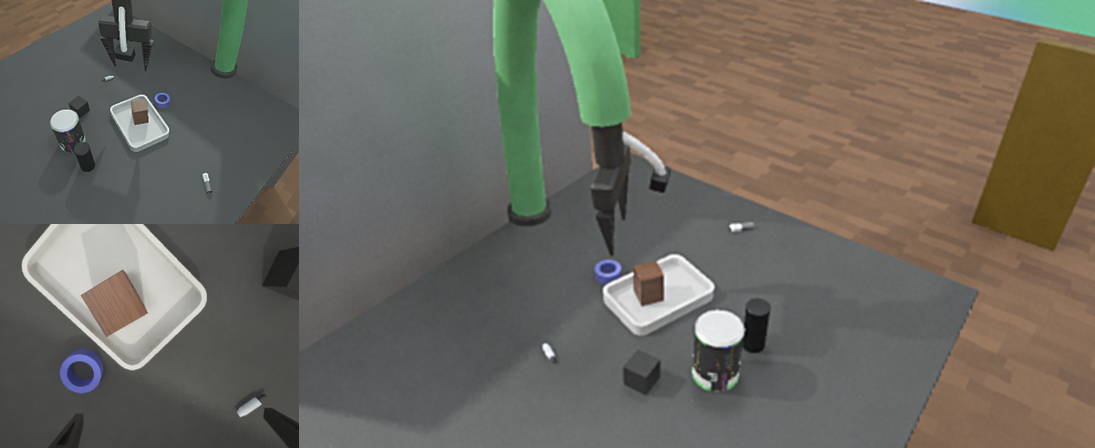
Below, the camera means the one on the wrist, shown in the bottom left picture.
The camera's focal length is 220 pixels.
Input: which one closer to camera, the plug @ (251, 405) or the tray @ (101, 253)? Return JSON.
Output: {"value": "tray"}
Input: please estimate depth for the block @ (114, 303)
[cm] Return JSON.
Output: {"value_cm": 18.8}
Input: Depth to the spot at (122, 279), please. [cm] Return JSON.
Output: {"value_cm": 18.4}
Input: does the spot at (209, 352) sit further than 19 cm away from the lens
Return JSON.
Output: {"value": true}
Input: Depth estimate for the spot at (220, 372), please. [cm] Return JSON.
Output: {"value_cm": 28.2}
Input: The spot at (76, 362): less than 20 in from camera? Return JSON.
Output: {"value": true}
